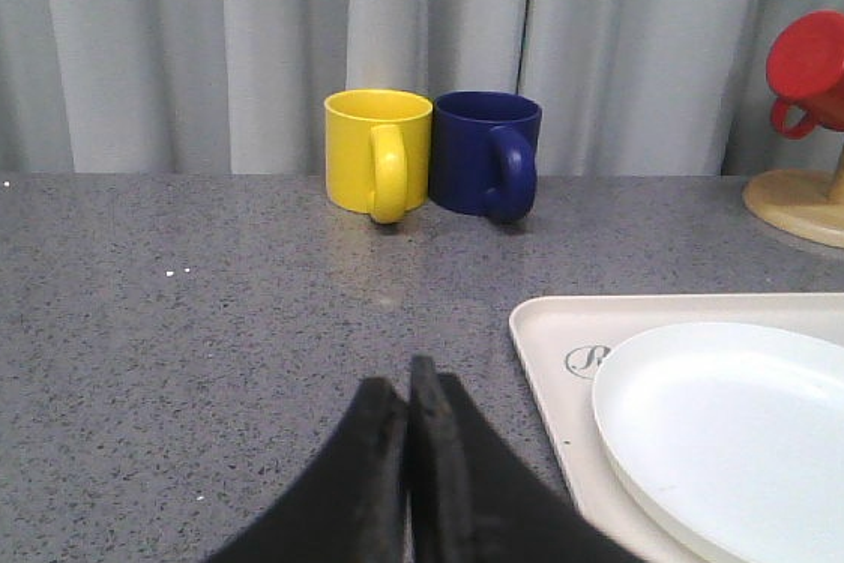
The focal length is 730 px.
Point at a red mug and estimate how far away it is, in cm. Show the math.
Pixel: (826, 60)
Edge pixels: (825, 11), (825, 126)
Span in the image = 126 - 11 = 115 px
Actual span ≈ 8.3 cm
Depth = focal length × actual span / span in the image = 730 × 8.3 / 115 = 52.7 cm
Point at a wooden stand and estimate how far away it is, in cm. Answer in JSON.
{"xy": [835, 210], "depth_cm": 60.6}
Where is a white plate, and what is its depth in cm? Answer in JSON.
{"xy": [742, 431], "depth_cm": 37.4}
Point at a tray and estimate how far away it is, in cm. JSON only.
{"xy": [562, 335], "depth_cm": 44.8}
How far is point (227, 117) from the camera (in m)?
0.667
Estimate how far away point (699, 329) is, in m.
0.427
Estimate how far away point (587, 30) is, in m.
0.637
